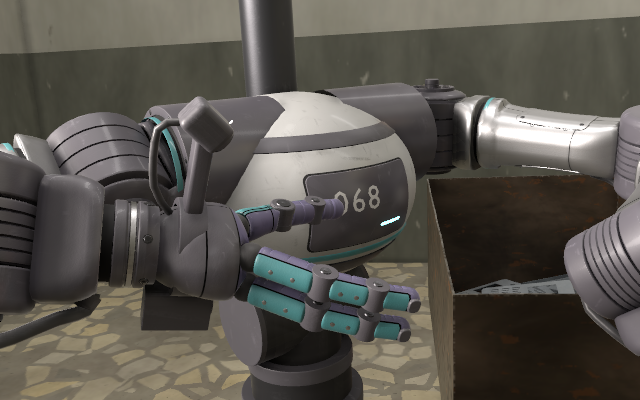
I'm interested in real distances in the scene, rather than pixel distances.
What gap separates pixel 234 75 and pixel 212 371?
144.5cm

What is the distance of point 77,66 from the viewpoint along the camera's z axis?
2992 millimetres

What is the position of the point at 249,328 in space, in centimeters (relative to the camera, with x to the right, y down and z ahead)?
(-6.9, 12.5, 58.7)

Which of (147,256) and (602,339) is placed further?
(602,339)

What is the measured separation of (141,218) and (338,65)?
8.599ft

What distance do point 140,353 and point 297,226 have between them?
6.183 ft

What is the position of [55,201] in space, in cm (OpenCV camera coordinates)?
(-10.5, 0.1, 23.9)

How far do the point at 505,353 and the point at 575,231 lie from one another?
31.49 inches

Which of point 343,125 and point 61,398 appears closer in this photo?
point 343,125

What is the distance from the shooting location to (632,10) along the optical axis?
2545 mm

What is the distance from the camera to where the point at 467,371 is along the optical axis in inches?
32.26

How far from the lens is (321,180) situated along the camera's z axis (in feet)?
1.61

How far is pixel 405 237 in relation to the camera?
9.632ft

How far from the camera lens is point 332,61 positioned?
2789mm

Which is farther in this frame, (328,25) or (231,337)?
(328,25)

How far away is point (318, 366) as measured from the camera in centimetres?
60.8

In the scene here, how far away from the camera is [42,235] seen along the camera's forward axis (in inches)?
9.33

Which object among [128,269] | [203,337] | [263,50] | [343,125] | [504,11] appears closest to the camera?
[128,269]

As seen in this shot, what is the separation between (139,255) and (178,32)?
281.7cm

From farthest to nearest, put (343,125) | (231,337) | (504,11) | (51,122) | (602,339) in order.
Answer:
1. (51,122)
2. (504,11)
3. (602,339)
4. (231,337)
5. (343,125)

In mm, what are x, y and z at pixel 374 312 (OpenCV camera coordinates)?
(23, 47, 250)

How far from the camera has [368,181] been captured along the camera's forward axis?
509 millimetres

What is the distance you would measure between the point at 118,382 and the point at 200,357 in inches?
11.17
